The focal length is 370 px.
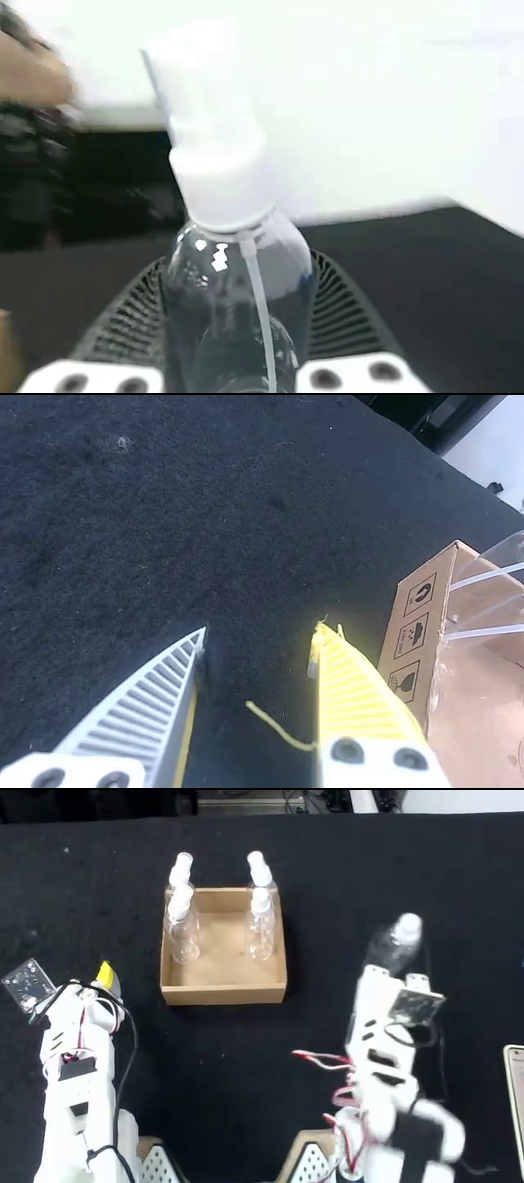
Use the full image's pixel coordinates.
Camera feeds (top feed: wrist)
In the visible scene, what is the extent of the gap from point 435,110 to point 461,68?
75mm

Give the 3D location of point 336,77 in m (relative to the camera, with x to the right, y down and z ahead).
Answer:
(0.160, -0.230, 0.746)

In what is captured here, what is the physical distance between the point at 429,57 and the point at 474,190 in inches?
9.08

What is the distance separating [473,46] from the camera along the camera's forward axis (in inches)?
22.29

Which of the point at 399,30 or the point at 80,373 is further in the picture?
the point at 399,30

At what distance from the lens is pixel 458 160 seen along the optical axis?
0.63 m

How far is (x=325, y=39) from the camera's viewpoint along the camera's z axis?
0.73 m

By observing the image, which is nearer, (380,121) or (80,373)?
(80,373)

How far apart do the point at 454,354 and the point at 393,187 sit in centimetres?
49.2

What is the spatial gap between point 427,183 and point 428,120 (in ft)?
0.38

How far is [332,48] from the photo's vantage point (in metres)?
0.73

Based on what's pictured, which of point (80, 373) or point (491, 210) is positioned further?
point (491, 210)

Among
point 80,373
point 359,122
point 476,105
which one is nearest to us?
point 80,373

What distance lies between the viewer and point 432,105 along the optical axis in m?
0.64

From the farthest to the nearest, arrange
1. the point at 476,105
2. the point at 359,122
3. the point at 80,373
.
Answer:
the point at 359,122 → the point at 476,105 → the point at 80,373

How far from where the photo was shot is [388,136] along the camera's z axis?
0.71m

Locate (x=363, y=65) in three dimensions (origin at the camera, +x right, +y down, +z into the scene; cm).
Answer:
(19.9, -24.0, 70.0)

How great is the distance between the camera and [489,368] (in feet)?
0.87

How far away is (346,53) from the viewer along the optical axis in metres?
0.71

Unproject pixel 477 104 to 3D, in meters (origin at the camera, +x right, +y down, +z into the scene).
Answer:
(0.343, -0.138, 0.581)

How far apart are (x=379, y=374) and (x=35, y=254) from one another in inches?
15.71

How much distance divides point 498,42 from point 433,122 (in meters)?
0.15

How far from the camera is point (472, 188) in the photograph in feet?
2.03
